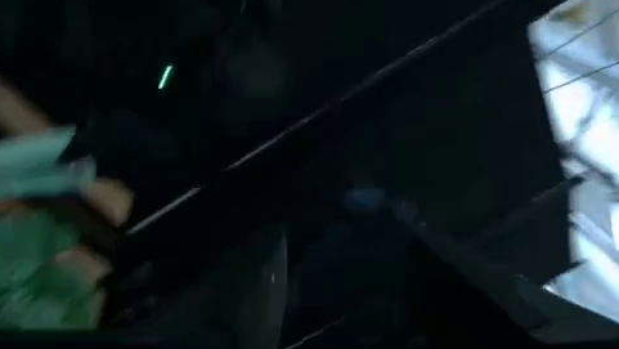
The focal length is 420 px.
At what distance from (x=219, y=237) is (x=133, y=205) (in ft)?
0.640

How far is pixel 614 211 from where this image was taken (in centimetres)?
314.5

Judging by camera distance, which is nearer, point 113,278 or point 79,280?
point 79,280

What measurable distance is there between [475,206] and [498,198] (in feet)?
0.295

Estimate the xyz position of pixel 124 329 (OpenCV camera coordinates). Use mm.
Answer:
(-313, 261, 699)

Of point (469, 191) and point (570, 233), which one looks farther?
point (570, 233)

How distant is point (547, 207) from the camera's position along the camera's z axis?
158.6 centimetres

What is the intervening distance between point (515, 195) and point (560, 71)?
6.751ft

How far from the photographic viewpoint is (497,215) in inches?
58.96

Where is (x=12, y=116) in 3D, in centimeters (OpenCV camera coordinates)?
(-44.4, -8.7, 61.1)

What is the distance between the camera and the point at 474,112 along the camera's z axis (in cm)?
117.9

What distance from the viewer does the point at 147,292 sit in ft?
2.269

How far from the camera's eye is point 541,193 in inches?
58.81

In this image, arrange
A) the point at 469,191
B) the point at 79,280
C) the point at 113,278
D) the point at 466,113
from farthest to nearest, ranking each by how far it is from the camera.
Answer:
1. the point at 469,191
2. the point at 466,113
3. the point at 113,278
4. the point at 79,280

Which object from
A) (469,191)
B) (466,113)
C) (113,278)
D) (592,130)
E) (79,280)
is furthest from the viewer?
(592,130)

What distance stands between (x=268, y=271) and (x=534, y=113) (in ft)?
4.520

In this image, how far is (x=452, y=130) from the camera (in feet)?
3.908

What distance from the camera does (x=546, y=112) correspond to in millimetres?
1266

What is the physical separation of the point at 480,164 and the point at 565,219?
2.142ft

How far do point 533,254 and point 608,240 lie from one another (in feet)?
6.504

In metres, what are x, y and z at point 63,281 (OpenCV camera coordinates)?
(-0.225, 0.098, 0.377)

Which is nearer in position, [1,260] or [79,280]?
[1,260]

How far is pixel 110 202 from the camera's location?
27.76 inches
